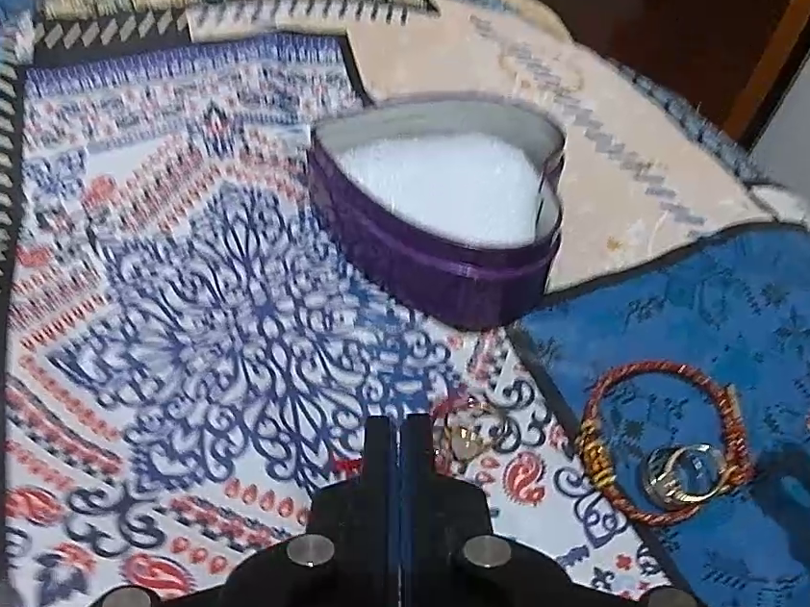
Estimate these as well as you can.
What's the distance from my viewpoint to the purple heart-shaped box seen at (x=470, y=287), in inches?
Looks like 7 in.

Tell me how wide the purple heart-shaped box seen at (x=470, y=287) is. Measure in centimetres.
9 cm

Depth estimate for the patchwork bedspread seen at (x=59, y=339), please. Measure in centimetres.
17 cm from the camera.

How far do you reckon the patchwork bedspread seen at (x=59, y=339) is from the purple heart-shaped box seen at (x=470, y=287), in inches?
Close to 5 in.

